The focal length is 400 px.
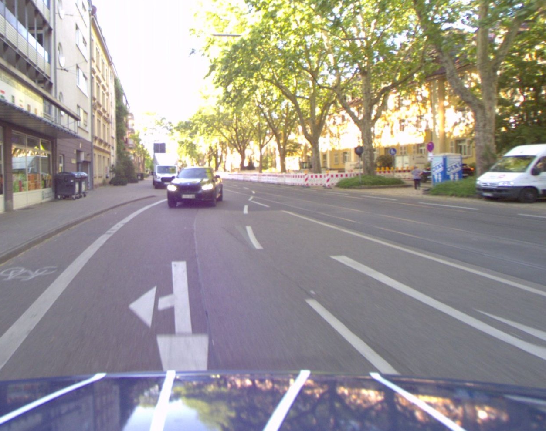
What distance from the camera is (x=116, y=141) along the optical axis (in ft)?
152

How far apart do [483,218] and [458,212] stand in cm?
172

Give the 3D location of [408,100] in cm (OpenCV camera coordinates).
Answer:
(1365, -1269, 4704)

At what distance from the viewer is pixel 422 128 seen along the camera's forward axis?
151 feet

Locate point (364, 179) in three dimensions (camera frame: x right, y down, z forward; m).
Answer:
(6.25, -2.87, 32.47)

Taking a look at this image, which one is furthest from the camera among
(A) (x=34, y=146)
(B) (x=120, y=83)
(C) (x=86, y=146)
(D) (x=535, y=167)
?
(B) (x=120, y=83)

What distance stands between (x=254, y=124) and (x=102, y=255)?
68.5 metres

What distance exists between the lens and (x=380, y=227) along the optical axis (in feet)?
39.6

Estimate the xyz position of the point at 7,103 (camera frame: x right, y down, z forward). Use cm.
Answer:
(-692, -287, 878)

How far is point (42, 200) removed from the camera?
1603 centimetres

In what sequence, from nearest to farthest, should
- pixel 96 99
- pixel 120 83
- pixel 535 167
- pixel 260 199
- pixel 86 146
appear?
1. pixel 535 167
2. pixel 260 199
3. pixel 86 146
4. pixel 96 99
5. pixel 120 83

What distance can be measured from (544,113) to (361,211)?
19.8 m

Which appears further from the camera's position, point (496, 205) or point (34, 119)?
point (496, 205)

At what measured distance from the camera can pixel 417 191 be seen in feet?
93.6

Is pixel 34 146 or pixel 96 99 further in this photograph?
pixel 96 99

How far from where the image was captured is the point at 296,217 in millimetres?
14229

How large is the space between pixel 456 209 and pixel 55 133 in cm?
1653

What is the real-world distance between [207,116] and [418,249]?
62.0m

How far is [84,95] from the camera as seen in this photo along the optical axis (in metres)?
25.5

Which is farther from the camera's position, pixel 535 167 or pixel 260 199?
pixel 260 199

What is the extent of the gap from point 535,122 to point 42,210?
1209 inches

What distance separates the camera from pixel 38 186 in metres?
15.5

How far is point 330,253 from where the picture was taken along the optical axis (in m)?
8.66
